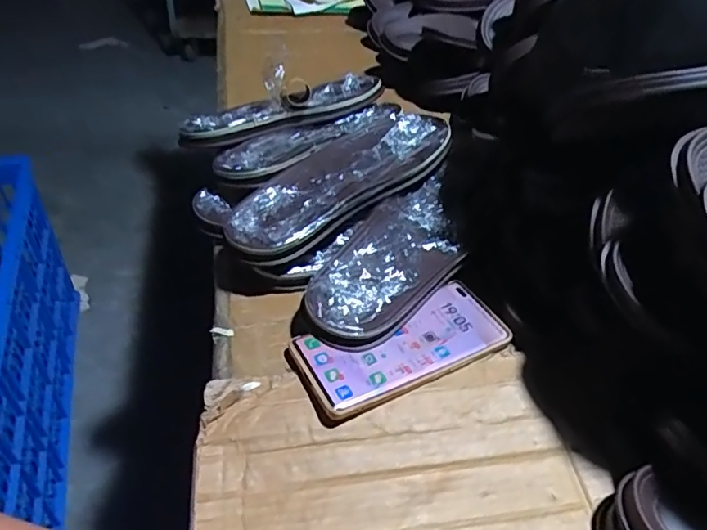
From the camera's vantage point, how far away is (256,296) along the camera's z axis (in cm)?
46.8

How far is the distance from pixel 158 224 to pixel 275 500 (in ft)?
4.762

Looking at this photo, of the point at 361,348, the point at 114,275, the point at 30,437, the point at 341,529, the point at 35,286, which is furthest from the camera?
the point at 114,275

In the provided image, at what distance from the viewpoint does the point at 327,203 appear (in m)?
0.473

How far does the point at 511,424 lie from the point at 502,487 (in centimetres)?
4.5

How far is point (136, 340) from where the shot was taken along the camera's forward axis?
1413mm

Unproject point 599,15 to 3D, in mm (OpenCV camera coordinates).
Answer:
(160, -163, 357)

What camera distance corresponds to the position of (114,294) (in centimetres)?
149.7

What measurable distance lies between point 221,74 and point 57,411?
2.765ft

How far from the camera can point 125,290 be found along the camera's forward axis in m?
1.501

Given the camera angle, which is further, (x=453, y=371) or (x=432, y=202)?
(x=432, y=202)

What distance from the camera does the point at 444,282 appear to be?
47.0cm

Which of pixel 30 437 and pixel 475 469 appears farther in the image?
pixel 30 437

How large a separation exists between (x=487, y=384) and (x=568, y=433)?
65 mm

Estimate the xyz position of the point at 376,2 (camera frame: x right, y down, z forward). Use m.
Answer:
(0.038, -0.440, 0.916)

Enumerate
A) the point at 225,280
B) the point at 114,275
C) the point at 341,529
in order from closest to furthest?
the point at 341,529 → the point at 225,280 → the point at 114,275

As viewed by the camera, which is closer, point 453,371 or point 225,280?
point 453,371

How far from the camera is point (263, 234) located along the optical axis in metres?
0.454

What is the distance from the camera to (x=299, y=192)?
0.493m

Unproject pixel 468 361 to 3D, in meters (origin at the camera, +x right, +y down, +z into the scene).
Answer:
(0.088, 0.075, 0.421)

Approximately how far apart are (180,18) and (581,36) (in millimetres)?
2518

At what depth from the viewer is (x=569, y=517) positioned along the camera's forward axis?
35.8 cm
